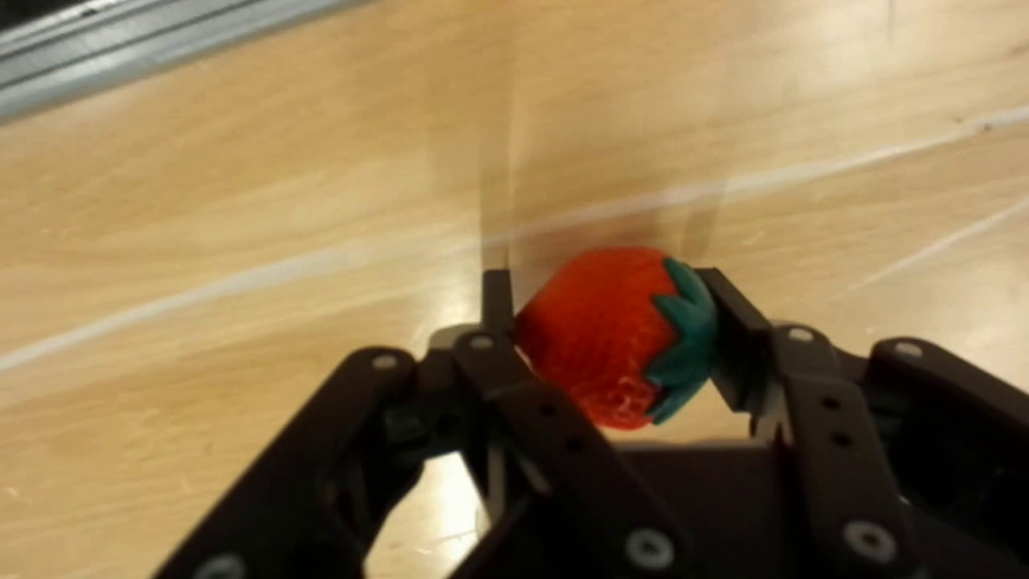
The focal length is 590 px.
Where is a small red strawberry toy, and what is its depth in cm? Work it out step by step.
Pixel: (600, 330)
Edges: (561, 269), (693, 395)
Span in pixels = √((693 - 561)² + (395 - 269)²) = 182 px
True span ≈ 4.4 cm
Distance from the camera = focal length · true span / span in pixels = 590 · 4.4 / 182 = 14.3 cm
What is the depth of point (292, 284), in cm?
15.8
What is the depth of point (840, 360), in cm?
12.6
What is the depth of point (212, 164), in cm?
14.0
